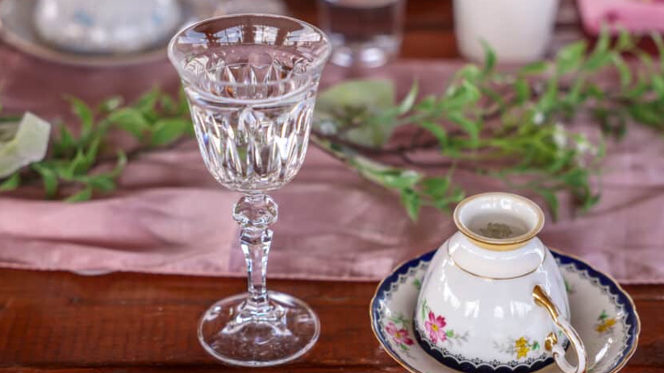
Query: The upside down teacup seen at (496, 294) is how far from the camera in centimetres?
Result: approx. 65.7 centimetres
Query: I'd like the real length of the crystal wine goblet seen at (252, 162), please. Report lengths in centimetres.
Result: approx. 17.6 centimetres
Query: Estimate the camera's range to the crystal wine goblet seen at (252, 162). Report lengths in centimetres.
Result: approx. 67.5 centimetres
